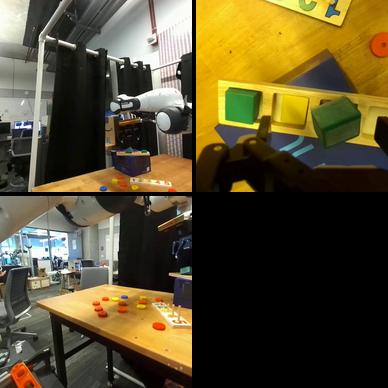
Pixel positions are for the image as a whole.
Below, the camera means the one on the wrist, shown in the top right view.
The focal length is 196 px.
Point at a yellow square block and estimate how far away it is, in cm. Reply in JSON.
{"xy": [295, 109], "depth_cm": 21.4}
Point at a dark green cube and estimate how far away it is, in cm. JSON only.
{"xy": [336, 119], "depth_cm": 17.8}
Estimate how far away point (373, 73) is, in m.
0.321
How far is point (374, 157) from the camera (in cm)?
23.3
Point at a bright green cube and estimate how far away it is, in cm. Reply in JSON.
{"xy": [239, 106], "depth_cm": 20.6}
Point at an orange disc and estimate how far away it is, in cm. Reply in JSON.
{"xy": [378, 50], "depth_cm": 30.0}
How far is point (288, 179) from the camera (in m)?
0.081
